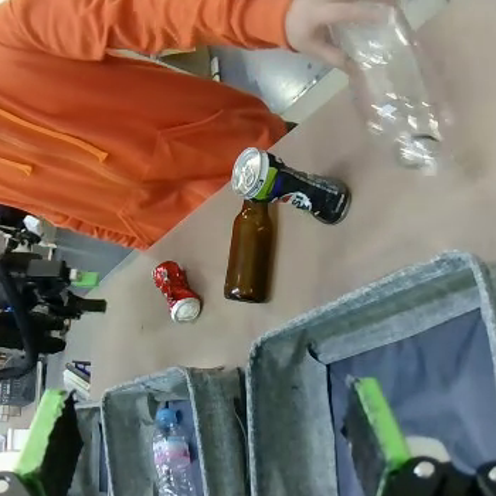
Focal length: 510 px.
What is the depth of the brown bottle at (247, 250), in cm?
69.2
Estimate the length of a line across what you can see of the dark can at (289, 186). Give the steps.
Real size ≈ 13.8 cm
Edges: (234, 168), (347, 206)
Apparent size = √((347 − 234)² + (206 − 168)²) = 119 px
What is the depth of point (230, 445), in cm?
57.9
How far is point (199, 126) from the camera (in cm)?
91.1
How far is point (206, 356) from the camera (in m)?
0.78
